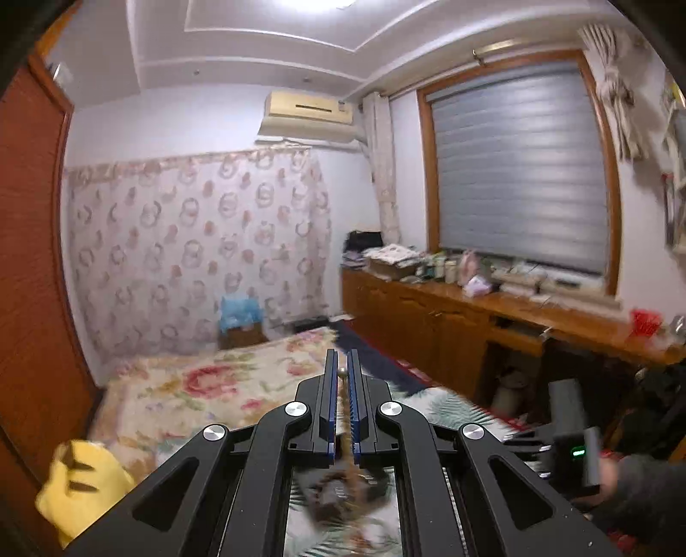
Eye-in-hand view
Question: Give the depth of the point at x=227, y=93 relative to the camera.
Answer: about 64 inches

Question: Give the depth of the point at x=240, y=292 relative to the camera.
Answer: about 82 inches

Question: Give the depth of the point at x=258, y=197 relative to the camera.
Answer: about 79 inches

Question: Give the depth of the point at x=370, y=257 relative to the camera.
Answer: about 81 inches

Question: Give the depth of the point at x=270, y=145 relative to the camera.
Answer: about 77 inches

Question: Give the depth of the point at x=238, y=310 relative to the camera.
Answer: about 80 inches

